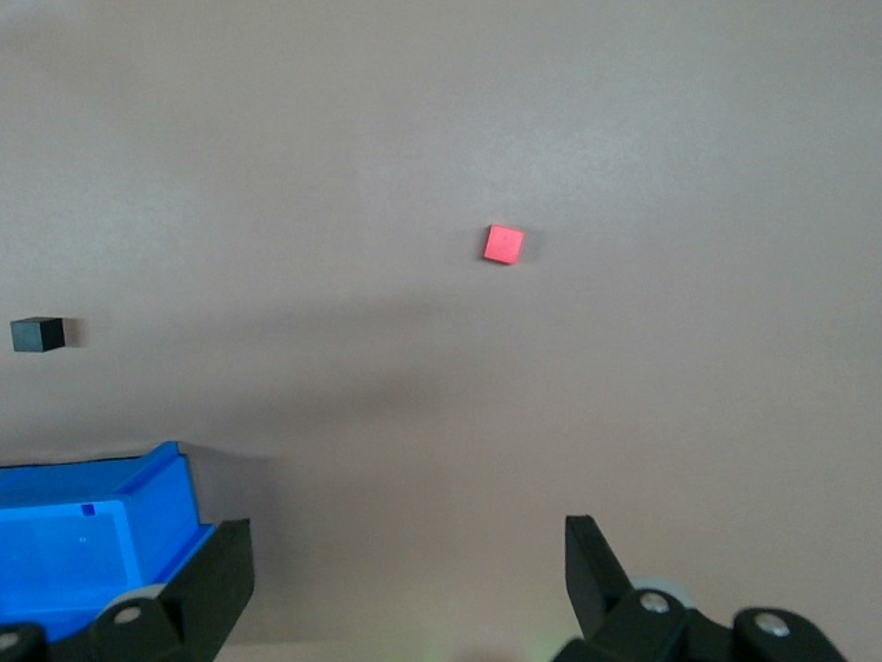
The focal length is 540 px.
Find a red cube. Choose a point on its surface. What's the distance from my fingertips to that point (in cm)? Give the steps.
Where the fingertips would meet: pixel (409, 527), depth ≈ 16.4 cm
Red cube: pixel (506, 240), depth ≈ 55.9 cm
Ahead = object depth − fingertip depth = 55.9 − 16.4 = 39.5 cm
Right of the fingertips ≈ 7.6 cm
Down from the fingertips ≈ -15.7 cm
Distance = √(ahead² + right² + down²) = √(39.5² + 7.6² + (-15.7)²) = 43.2 cm
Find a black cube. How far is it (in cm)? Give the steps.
Location: (35, 334)
Opposite edges: (37, 317), (37, 352)
Apparent size = 352 − 317 = 35 px
Actual size ≈ 3.9 cm
Distance from the camera = focal length × actual size ÷ apparent size = 540 × 3.9 ÷ 35 = 60.2 cm
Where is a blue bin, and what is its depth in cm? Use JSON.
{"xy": [93, 531], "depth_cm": 66.9}
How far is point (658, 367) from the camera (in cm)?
60.3
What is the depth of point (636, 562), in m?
0.656
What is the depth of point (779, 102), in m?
0.538
